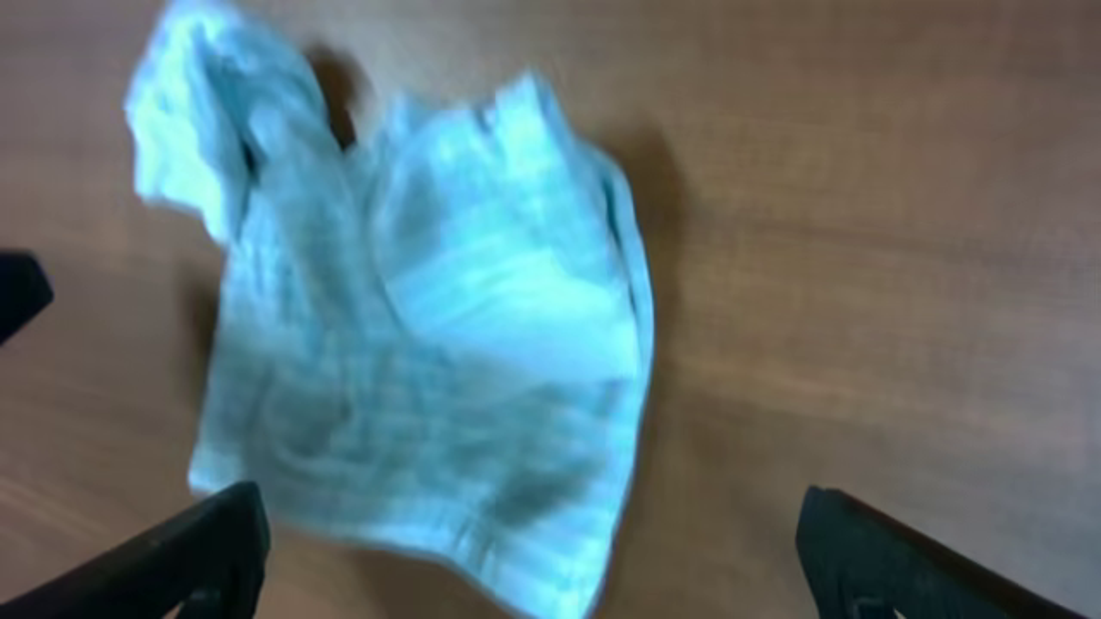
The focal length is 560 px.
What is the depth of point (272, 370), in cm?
22.8
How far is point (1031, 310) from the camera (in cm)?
14.7
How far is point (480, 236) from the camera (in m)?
0.179
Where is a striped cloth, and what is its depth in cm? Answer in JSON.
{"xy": [430, 379], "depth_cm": 20.4}
